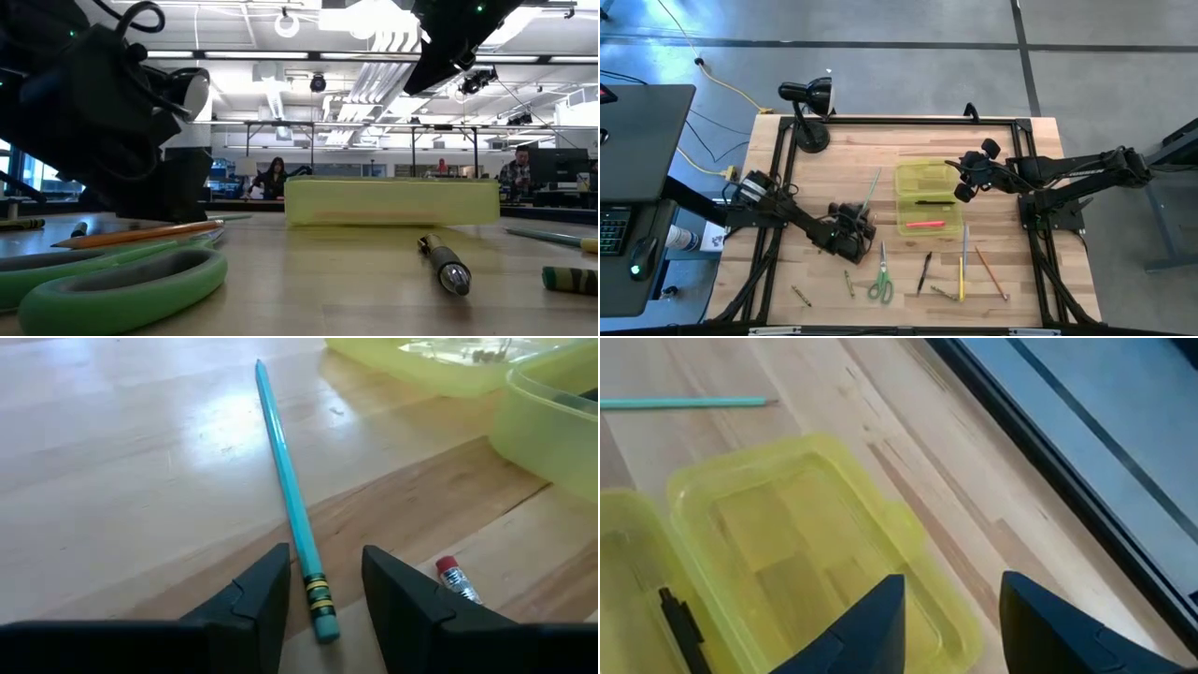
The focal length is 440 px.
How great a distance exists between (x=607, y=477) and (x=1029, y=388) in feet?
5.89

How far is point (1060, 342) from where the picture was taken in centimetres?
209.6

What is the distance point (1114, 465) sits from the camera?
171.2 centimetres

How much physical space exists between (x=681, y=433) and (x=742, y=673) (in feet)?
0.64

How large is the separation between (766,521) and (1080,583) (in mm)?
257

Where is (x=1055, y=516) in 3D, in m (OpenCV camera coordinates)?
(0.142, 0.010, 0.392)

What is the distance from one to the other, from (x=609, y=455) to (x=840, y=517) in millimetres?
175

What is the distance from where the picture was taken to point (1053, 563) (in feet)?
1.19

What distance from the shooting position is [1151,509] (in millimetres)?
1625

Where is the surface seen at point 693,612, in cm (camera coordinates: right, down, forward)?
(-13.0, 6.7, 27.6)

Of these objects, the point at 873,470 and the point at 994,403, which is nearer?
the point at 873,470

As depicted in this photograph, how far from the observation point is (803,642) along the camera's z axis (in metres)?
0.28

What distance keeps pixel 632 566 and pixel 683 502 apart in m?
0.06

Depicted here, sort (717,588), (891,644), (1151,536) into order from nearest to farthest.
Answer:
(891,644), (717,588), (1151,536)

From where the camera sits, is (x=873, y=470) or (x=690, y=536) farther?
(x=873, y=470)

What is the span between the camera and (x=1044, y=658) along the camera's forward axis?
7.4 cm

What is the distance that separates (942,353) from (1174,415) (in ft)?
6.48

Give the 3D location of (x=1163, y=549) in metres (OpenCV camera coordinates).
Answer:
(0.944, 0.154, 1.525)

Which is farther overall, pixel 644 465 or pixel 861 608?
pixel 644 465

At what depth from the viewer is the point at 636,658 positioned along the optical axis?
257 millimetres

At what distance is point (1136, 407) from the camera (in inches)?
77.18

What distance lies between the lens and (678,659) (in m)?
0.26

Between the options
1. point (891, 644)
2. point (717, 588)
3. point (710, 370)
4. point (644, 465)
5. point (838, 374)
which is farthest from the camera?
point (838, 374)
